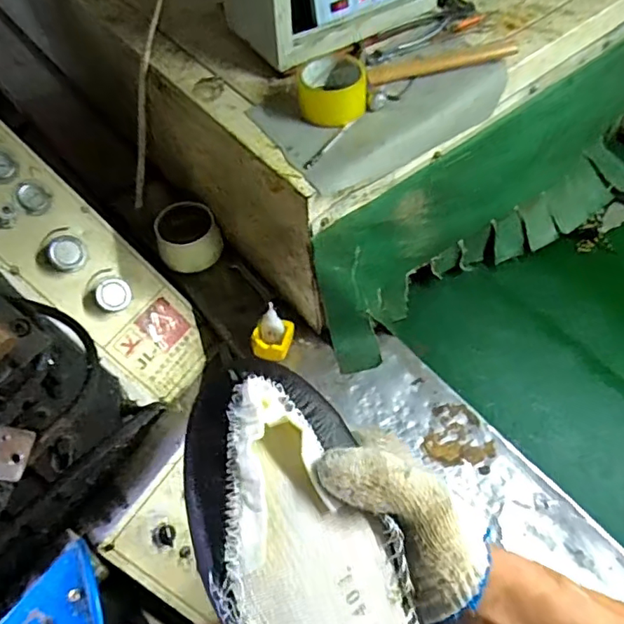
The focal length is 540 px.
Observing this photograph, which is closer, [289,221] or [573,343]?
[289,221]

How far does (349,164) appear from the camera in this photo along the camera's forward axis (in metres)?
0.69

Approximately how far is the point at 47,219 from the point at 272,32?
1.585 feet

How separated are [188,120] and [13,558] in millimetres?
707

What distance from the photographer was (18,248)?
2.880ft

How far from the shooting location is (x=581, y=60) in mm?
899

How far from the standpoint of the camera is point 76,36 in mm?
1167

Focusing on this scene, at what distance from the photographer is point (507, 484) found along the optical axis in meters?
0.80

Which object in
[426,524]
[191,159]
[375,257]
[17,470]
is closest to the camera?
[426,524]

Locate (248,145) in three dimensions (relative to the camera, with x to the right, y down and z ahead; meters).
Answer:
(-0.085, -0.224, 0.725)

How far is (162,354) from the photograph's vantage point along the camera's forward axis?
0.98m

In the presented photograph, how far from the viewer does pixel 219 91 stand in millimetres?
789

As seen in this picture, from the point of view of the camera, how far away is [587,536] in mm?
754

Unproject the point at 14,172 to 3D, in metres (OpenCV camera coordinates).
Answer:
(-0.490, -0.229, 0.889)

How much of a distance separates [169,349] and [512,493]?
0.62 meters

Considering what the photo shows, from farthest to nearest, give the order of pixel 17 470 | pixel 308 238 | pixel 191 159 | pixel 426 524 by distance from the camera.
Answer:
1. pixel 191 159
2. pixel 308 238
3. pixel 17 470
4. pixel 426 524

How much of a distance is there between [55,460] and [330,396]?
0.43m

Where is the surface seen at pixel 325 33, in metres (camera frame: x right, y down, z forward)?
(0.020, -0.402, 0.778)

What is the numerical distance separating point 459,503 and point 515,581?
0.53 meters

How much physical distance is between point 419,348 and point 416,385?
98 millimetres

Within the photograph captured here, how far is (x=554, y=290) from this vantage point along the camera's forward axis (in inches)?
41.85

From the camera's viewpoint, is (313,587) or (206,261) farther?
(206,261)

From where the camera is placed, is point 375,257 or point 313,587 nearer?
point 313,587
